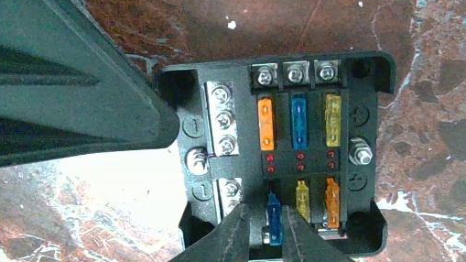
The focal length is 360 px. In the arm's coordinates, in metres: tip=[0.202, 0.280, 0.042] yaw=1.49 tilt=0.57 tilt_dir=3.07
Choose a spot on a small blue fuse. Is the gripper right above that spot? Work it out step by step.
Small blue fuse: pixel (274, 218)
Spot straight below the gripper: (254, 212)
Error right in the image: about 0.008 m
Error up in the image: about -0.001 m
Image right, in the arm's axes = (cos(yaw), sin(yaw)) = (cos(1.49), sin(1.49)) = (0.081, 0.997)
Image up, in the arm's axes = (-sin(yaw), cos(yaw)) = (-0.997, 0.081)
Move = error right * image right + error up * image up = 0.008 * (0.081, 0.997) + (-0.001) * (-0.997, 0.081) = (0.002, 0.008) m
Target = tip + move = (0.202, 0.280) + (0.002, 0.008) = (0.204, 0.288) m
Distance to move = sqrt(0.002^2 + 0.008^2) = 0.008 m
Lined up (within 0.02 m)? 0.008 < 0.02, so yes
